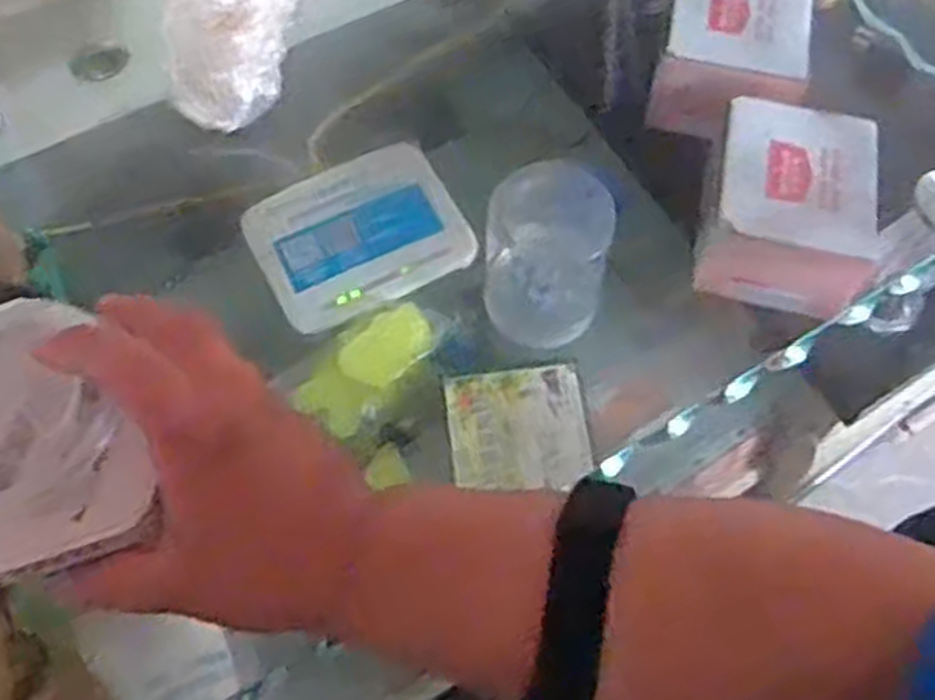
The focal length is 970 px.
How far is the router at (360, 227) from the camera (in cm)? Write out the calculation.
Edges: (265, 279), (448, 192)
Actual size: about 15.3 cm
Apparent size = sqrt((448 - 265)^2 + (279 - 192)^2) = 203 px
Distance = focal length * actual size / apparent size = 970 * 15.3 / 203 = 73.1 cm
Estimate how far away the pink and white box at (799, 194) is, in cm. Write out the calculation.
Edges: (785, 103), (785, 312)
Actual size: about 14.9 cm
Apparent size = 312 - 103 = 209 px
Distance = focal length * actual size / apparent size = 970 * 14.9 / 209 = 69.2 cm
